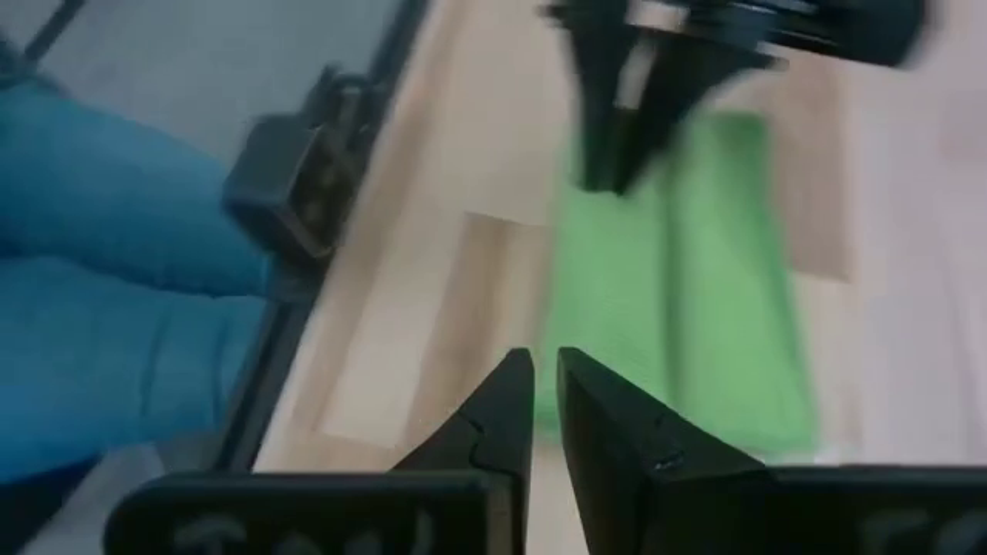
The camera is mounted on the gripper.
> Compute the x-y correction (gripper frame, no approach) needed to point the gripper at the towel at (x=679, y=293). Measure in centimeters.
Shift 7.0 centimeters to the right and 2.7 centimeters down.
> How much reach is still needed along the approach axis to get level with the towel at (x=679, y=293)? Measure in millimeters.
Around 108 millimeters to go.
